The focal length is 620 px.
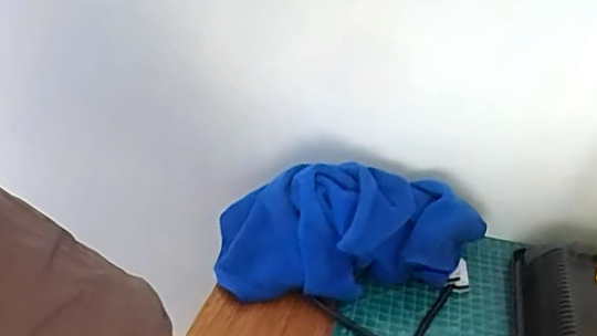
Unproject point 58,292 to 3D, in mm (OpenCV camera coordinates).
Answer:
(-113, 58, 291)

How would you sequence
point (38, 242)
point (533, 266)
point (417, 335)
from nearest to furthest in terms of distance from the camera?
point (38, 242), point (417, 335), point (533, 266)

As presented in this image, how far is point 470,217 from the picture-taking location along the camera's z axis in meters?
0.582

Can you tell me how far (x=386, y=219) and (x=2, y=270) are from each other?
1.137 ft

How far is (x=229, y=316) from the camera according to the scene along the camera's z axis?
1.720 feet

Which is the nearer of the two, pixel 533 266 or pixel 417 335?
pixel 417 335

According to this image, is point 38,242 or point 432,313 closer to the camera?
point 38,242

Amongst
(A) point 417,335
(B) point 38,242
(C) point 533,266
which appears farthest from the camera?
(C) point 533,266

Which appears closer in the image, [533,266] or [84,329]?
[84,329]

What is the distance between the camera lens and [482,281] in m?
0.599

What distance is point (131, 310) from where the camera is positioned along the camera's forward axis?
33.2 cm

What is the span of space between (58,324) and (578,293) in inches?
17.13

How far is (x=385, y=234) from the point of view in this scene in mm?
550

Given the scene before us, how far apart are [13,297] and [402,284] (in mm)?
373

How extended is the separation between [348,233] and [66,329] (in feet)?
0.978

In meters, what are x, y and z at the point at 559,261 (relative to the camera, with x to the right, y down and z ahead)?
(0.234, 0.084, 0.555)

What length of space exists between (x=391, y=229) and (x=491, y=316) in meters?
0.120

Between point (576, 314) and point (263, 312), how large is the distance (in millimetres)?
269

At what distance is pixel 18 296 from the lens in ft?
0.907

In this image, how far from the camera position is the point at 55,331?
28.6cm

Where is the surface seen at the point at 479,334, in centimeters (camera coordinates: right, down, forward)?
(15.6, 14.4, 53.7)

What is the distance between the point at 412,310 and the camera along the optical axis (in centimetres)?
54.9

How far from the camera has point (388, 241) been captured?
55.0 centimetres
